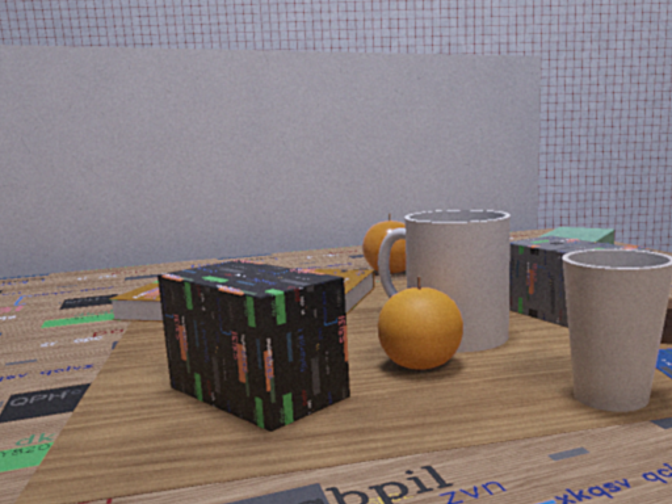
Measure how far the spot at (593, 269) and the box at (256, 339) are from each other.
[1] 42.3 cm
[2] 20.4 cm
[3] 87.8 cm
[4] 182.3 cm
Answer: [2]
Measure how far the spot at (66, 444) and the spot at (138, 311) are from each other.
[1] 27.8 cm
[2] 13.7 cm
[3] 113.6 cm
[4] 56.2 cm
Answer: [1]
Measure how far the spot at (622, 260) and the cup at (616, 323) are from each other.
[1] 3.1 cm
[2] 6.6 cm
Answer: [2]
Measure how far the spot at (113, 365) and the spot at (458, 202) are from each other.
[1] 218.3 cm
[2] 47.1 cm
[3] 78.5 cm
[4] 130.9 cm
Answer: [3]
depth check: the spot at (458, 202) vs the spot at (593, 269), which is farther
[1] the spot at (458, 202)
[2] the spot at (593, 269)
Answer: [1]
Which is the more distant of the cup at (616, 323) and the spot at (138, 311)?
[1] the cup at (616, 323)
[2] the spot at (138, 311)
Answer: [2]
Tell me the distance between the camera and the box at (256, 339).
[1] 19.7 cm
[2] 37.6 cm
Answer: [2]
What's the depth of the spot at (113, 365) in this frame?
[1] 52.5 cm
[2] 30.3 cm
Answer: [1]
